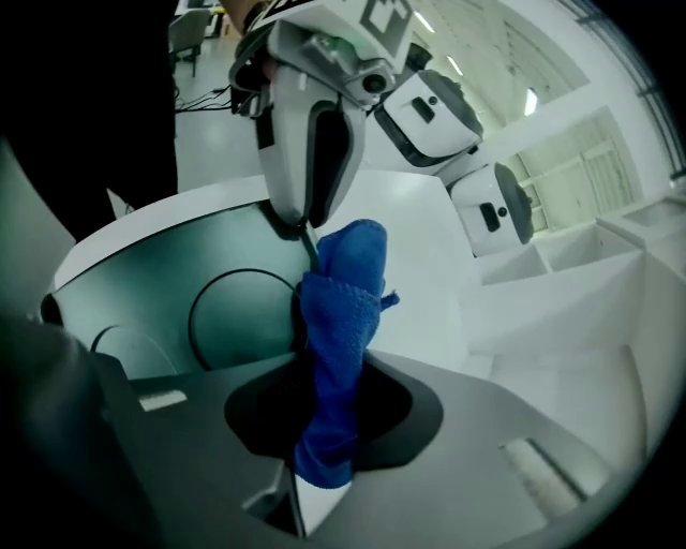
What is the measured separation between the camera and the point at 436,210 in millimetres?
444

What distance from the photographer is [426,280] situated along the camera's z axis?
12.93 inches

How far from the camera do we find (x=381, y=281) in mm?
95

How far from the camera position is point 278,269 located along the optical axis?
0.113 meters

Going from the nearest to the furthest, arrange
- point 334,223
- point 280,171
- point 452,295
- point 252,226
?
point 280,171 < point 252,226 < point 334,223 < point 452,295

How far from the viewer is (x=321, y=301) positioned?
92mm

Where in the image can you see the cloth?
[338,323]

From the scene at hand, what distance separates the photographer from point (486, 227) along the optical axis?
705mm

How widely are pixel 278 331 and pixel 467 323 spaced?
20.97 inches

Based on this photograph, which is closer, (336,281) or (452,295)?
(336,281)

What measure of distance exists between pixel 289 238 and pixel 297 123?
7.7 cm

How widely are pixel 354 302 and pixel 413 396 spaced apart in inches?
2.03

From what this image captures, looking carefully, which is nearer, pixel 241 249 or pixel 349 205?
pixel 241 249

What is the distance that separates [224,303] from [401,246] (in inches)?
11.69

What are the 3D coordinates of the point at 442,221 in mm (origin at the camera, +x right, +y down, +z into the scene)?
(317, -152, 446)

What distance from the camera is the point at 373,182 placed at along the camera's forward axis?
0.985ft

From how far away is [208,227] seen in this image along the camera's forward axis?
93mm

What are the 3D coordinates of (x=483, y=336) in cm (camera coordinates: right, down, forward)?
(42.5, 19.6, 36.7)
